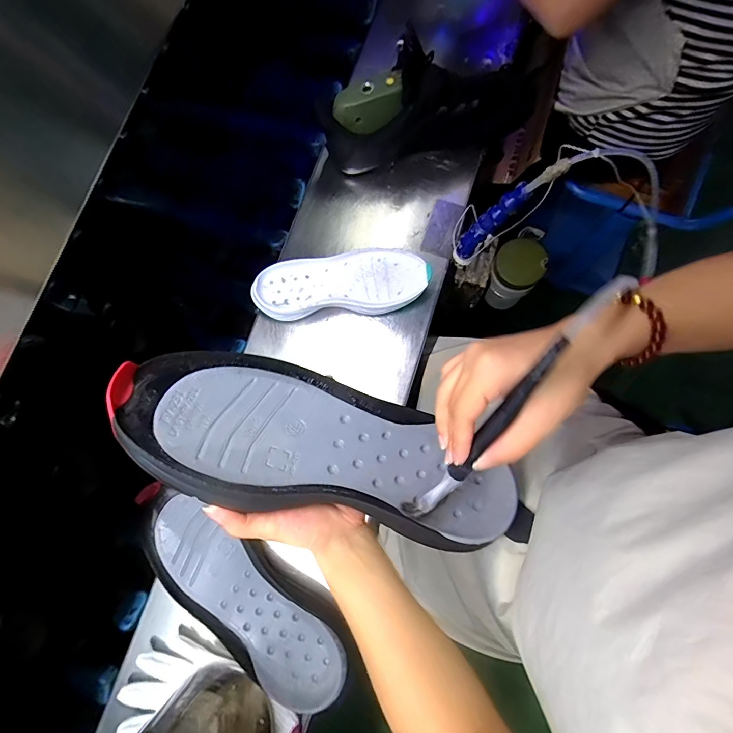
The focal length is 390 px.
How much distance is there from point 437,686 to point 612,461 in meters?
0.206

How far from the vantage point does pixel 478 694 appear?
11.61 inches

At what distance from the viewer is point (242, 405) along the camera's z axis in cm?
30.7

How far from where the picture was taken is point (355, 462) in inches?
12.54

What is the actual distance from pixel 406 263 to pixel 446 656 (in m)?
0.431

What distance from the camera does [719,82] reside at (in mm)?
507

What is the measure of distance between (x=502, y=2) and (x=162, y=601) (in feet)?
3.080

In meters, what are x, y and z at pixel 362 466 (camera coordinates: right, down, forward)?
(-0.003, 0.081, 0.320)

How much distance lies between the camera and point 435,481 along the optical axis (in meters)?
0.331

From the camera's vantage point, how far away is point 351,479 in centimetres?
31.0

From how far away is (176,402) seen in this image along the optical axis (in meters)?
0.281

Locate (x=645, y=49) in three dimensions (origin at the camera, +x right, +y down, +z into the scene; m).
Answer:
(0.348, -0.395, 0.490)

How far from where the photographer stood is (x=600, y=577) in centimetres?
21.3

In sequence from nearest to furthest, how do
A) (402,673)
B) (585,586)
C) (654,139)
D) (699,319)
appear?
(585,586) → (699,319) → (402,673) → (654,139)

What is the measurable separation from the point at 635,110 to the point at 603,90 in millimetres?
54

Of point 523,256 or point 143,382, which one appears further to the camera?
point 523,256

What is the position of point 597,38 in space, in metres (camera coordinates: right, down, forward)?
(0.305, -0.432, 0.519)

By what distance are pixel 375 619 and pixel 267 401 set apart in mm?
187

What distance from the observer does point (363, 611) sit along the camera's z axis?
302 millimetres

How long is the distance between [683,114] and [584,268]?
1.512 feet

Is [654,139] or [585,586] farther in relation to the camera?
[654,139]

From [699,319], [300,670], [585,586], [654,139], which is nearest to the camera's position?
[585,586]

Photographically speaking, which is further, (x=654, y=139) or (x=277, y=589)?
(x=654, y=139)
